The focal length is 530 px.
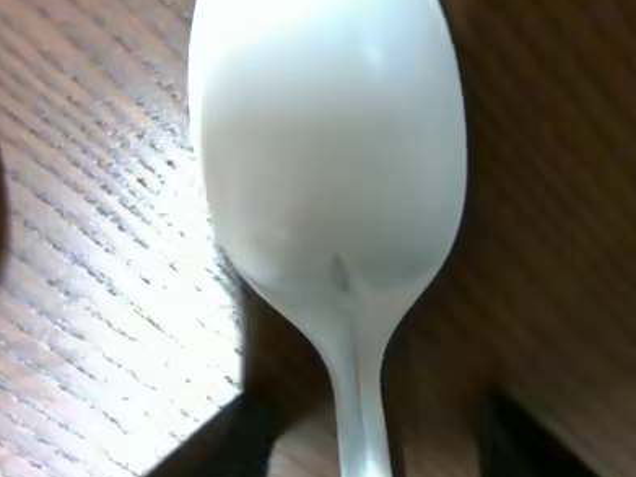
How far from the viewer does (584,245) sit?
0.255 feet

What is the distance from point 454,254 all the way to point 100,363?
63 mm

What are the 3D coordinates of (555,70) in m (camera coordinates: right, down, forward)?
(0.032, -0.023, 0.068)

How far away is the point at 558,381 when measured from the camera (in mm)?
89

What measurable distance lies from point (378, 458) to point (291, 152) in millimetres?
57

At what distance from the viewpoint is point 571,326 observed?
0.275 ft

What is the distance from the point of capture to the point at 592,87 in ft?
0.224

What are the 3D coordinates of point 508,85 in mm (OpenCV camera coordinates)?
(26, -21, 69)

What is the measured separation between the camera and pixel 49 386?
0.097 metres

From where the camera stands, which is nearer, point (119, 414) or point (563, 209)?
point (563, 209)

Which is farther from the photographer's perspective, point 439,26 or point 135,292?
point 135,292

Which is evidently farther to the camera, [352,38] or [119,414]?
[119,414]

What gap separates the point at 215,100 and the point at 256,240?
2.1cm

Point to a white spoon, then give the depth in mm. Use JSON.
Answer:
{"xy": [329, 119], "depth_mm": 71}

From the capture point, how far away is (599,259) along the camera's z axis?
78mm

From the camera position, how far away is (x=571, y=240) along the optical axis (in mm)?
78

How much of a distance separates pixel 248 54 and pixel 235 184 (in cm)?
1.8

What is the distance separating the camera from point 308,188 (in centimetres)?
7.6
